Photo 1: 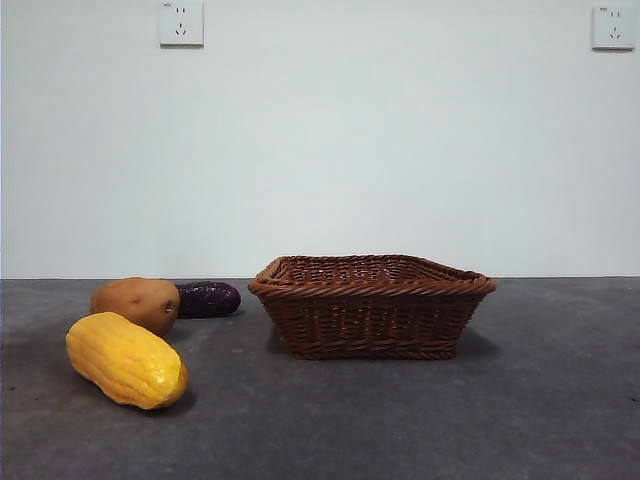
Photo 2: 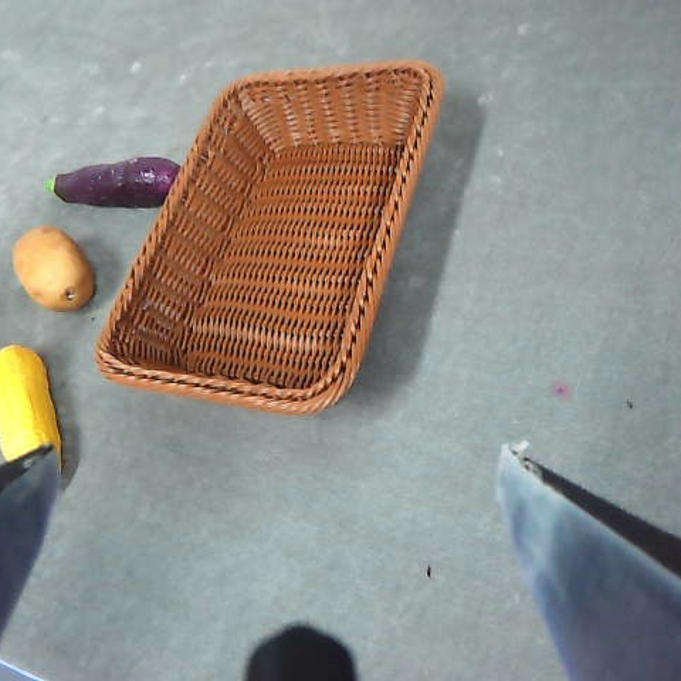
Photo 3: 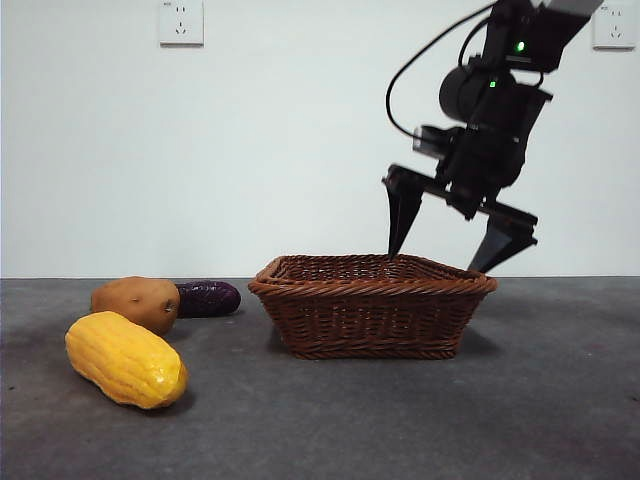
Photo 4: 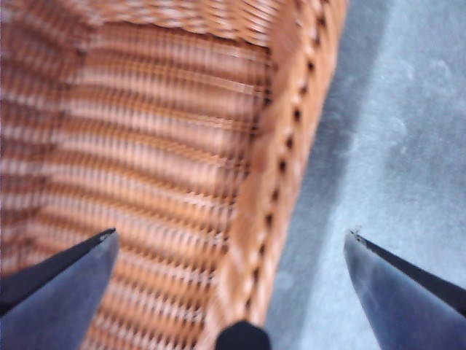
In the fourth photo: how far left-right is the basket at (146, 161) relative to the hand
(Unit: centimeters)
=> Left: 6 cm.
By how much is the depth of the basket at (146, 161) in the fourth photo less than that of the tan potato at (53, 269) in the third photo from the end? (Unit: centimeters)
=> 31 cm.
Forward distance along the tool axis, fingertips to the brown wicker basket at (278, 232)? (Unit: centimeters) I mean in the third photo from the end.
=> 39 cm.
